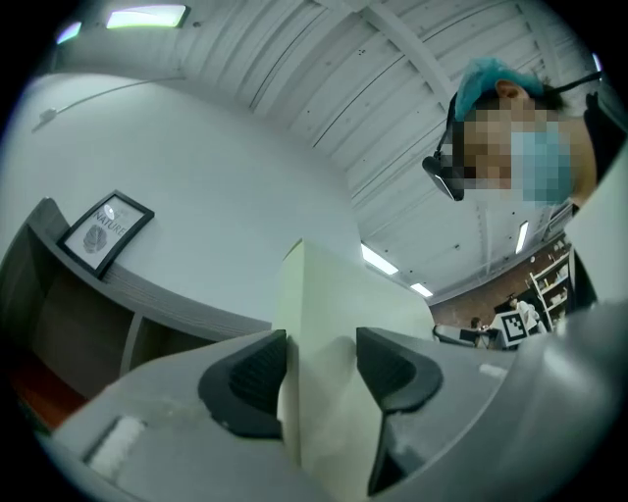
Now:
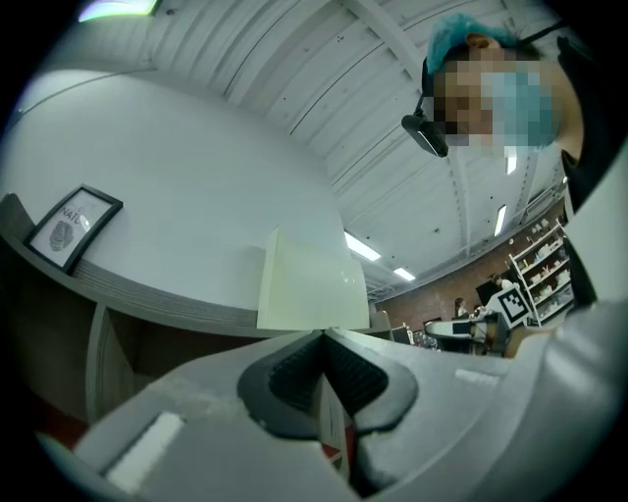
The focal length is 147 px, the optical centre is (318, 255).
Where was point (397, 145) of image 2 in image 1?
[418, 160]
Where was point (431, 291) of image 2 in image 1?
[448, 309]
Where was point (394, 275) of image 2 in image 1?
[411, 290]
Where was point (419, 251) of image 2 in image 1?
[438, 267]
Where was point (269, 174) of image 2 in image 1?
[292, 189]
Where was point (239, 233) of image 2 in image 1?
[263, 248]
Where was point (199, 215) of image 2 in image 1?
[227, 229]
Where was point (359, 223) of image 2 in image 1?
[377, 236]
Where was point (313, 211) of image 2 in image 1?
[332, 226]
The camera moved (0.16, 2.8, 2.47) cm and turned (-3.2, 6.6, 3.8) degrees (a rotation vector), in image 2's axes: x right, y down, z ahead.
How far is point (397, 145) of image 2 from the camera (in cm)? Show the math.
In image 1: (418, 160)
Lens distortion: too large to triangulate
Estimated depth: about 129.6 cm
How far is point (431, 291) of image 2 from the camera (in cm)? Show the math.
In image 1: (448, 309)
Lens distortion: too large to triangulate
Estimated depth: about 397.5 cm
